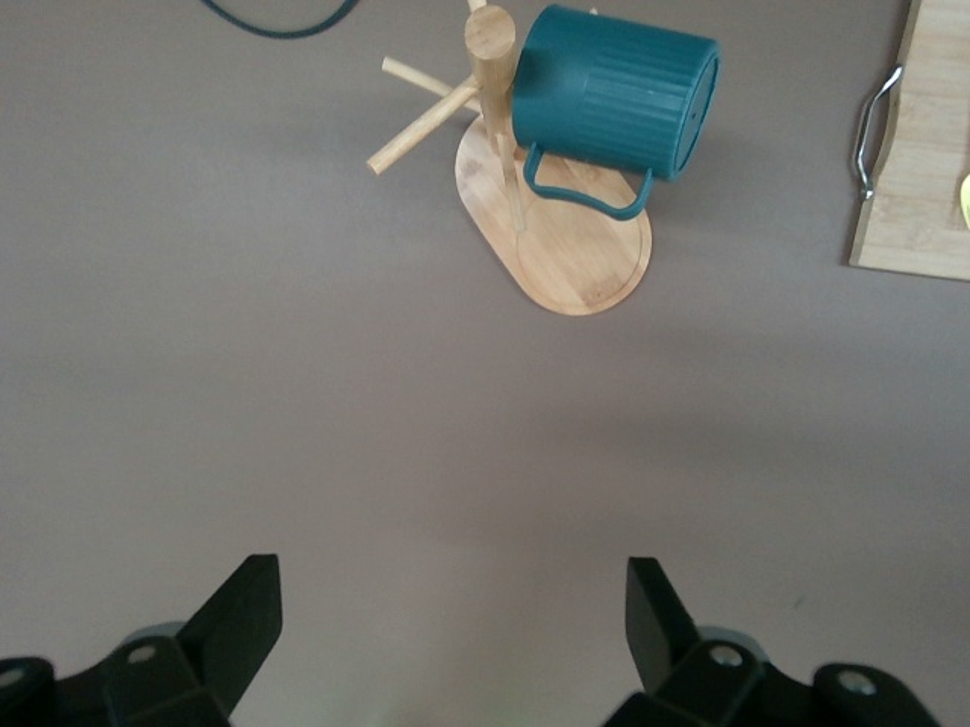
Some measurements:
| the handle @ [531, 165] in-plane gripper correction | Right by 3.5 cm, then up by 16.7 cm |
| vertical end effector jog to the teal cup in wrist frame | Up by 19.5 cm |
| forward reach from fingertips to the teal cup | 15.9 cm |
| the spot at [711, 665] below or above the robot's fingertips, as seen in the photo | Below |
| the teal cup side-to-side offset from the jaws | Right by 7.4 cm |
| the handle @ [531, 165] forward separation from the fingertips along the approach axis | 20.0 cm |
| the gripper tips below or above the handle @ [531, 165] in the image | Below |
